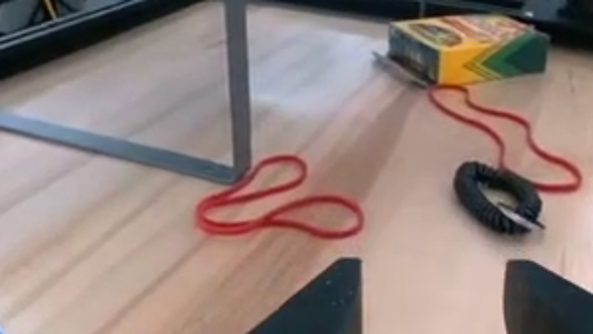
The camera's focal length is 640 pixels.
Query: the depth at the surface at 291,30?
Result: About 21.9 inches
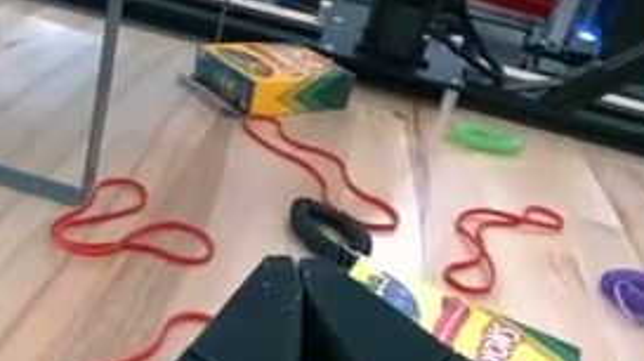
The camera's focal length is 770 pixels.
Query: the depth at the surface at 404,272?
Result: About 15.7 inches
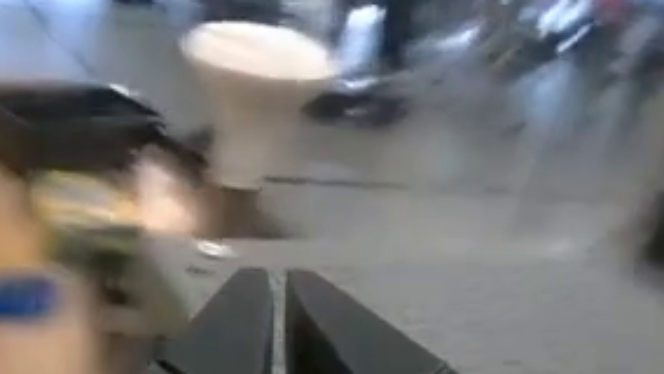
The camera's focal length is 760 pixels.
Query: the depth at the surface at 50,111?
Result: About 29.4 inches
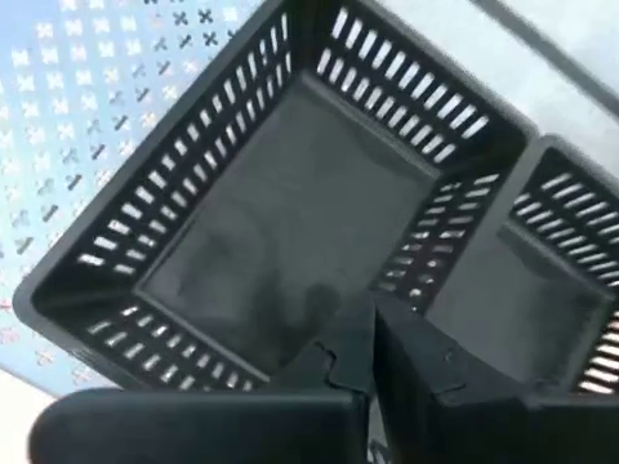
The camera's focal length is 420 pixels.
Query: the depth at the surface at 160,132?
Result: About 5.5 inches
